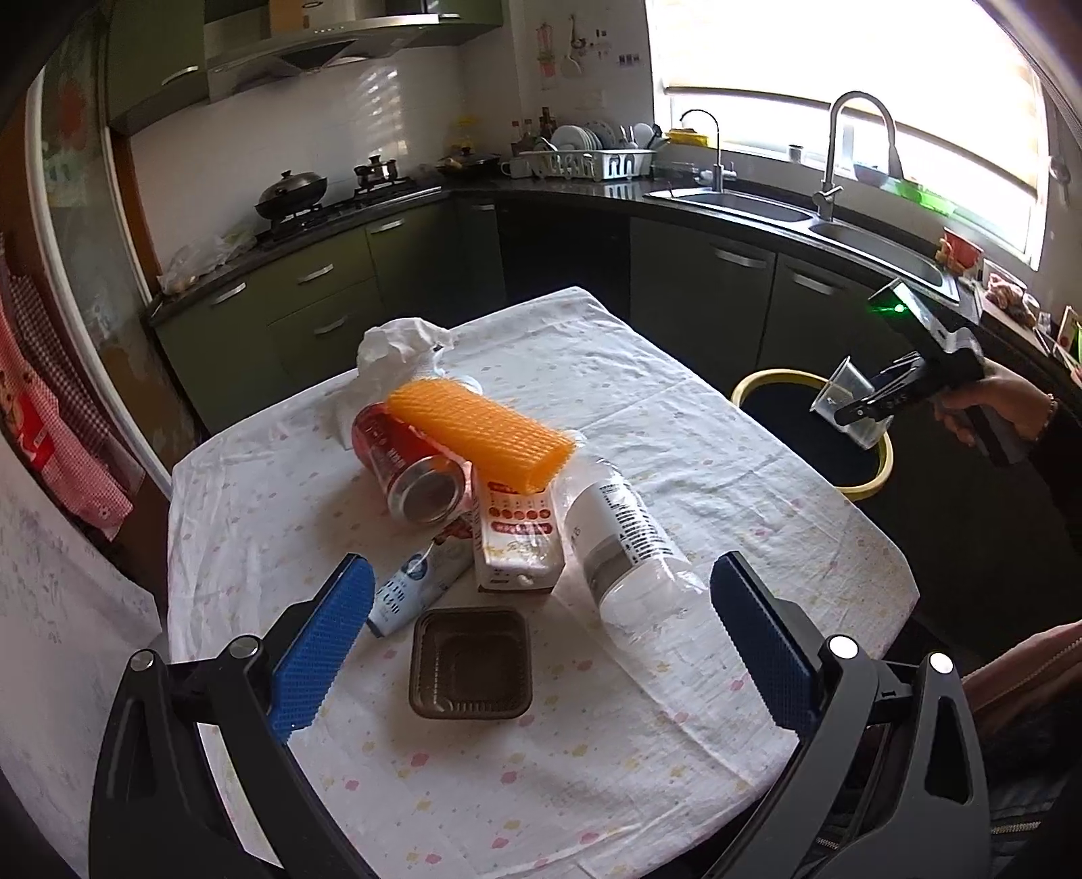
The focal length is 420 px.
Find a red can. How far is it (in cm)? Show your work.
Pixel: (422, 483)
Opposite edges: (383, 491), (425, 437)
Apparent size = √((425 − 383)² + (491 − 437)²) = 68 px
Actual size ≈ 4.9 cm
Distance from the camera = focal length × actual size / apparent size = 420 × 4.9 / 68 = 30.3 cm
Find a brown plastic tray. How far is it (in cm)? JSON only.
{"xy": [471, 654], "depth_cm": 23.6}
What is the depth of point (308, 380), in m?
1.437
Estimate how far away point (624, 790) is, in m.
0.165
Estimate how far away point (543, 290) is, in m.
1.347
